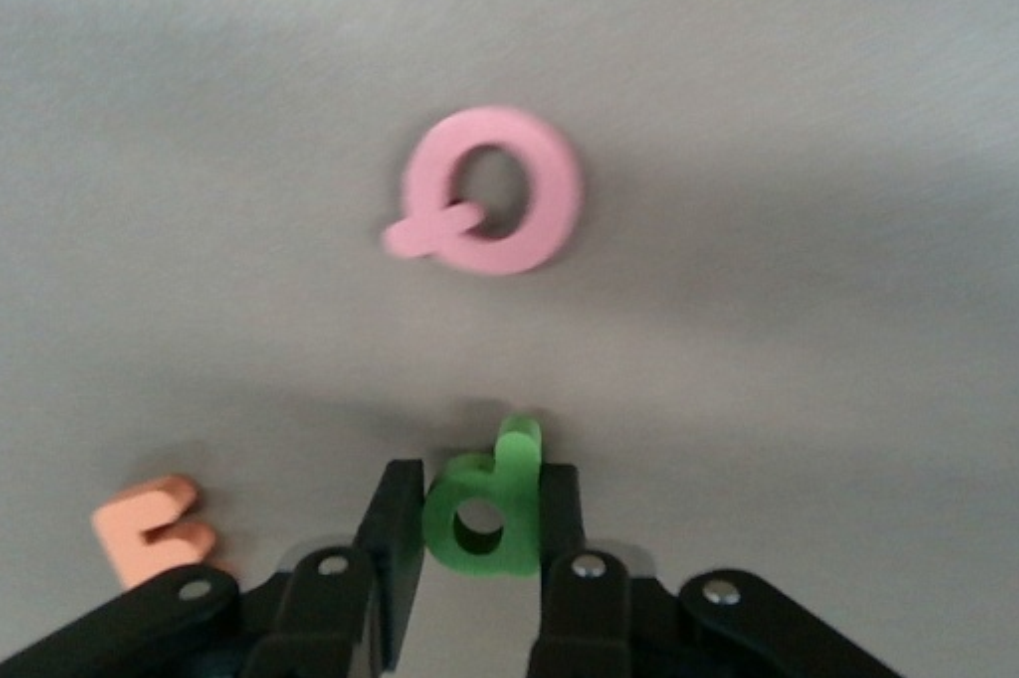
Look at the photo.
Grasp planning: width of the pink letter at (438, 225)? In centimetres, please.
3.4 centimetres
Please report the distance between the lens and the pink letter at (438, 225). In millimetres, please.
149 millimetres
